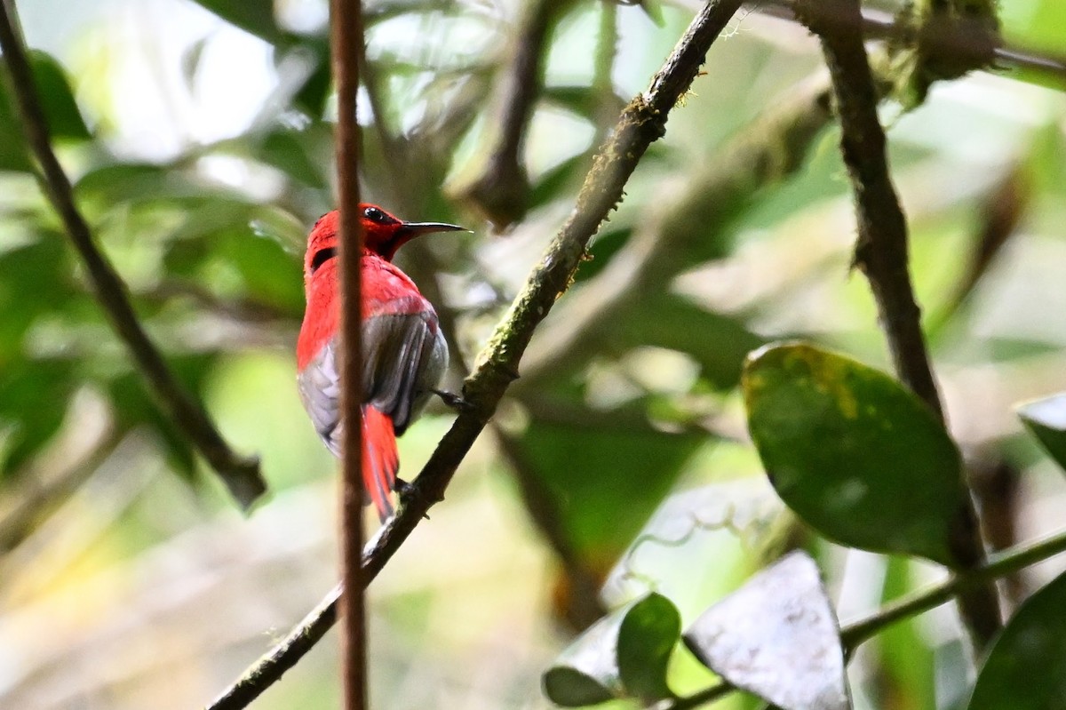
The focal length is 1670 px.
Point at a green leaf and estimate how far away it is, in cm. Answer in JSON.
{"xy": [853, 452], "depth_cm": 43.1}
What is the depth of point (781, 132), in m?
0.625
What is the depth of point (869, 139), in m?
0.429
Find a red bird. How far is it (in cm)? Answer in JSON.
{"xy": [384, 343], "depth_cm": 49.4}
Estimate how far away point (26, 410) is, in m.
0.649
